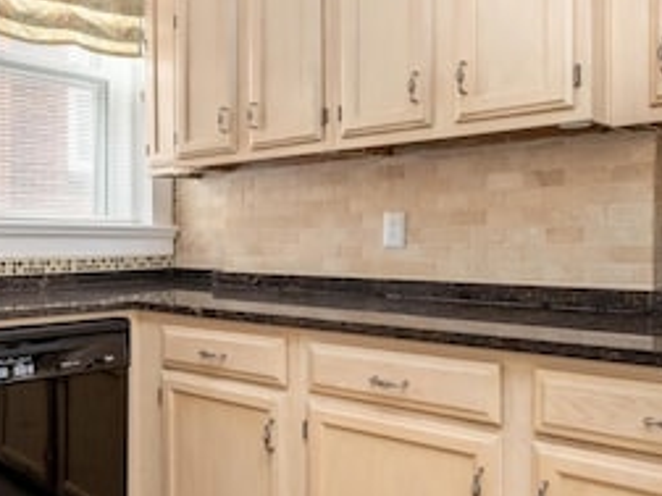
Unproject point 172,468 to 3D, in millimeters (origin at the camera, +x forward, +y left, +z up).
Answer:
(2524, 513, -707)

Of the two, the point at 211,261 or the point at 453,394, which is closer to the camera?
the point at 453,394

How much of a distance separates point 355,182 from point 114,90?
113cm

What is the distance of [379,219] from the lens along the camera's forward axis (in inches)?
110

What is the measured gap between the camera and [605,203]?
2370 mm

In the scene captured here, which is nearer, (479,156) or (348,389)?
(348,389)

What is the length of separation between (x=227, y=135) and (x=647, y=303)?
4.47ft

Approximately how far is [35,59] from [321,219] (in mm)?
1244

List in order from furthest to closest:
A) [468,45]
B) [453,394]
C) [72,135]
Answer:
[72,135] → [468,45] → [453,394]

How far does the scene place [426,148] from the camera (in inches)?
104

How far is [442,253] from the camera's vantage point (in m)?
2.66

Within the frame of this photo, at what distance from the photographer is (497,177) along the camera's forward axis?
2.56 metres

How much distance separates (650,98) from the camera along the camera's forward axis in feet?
6.88

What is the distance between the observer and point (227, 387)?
2367mm

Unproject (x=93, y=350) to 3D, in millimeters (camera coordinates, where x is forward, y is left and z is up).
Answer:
(2368, 729, -316)

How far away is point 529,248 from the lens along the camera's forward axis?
2.49 m

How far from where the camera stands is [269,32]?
2.69 m

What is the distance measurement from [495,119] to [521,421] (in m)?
0.81

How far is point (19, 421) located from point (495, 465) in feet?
4.08

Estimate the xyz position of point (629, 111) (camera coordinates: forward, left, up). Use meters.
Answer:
(2.13, -0.67, 0.33)

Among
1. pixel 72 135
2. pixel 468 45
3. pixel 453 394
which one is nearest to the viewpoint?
pixel 453 394

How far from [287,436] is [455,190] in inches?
37.0

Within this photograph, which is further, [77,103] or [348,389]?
[77,103]
